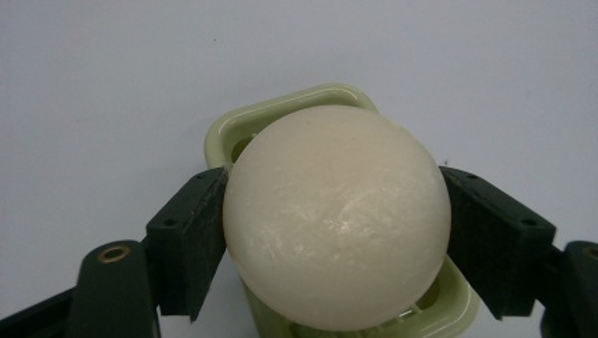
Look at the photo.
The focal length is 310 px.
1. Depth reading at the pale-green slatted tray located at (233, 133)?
Around 14.6 centimeters
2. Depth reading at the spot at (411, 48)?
Around 21.3 centimeters
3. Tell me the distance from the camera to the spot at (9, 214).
Around 15.4 centimeters
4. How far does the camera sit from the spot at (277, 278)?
Around 7.1 centimeters
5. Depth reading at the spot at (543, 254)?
Around 6.6 centimeters
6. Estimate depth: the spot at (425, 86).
Around 19.9 centimeters
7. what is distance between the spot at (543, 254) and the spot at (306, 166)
Around 5.6 centimeters
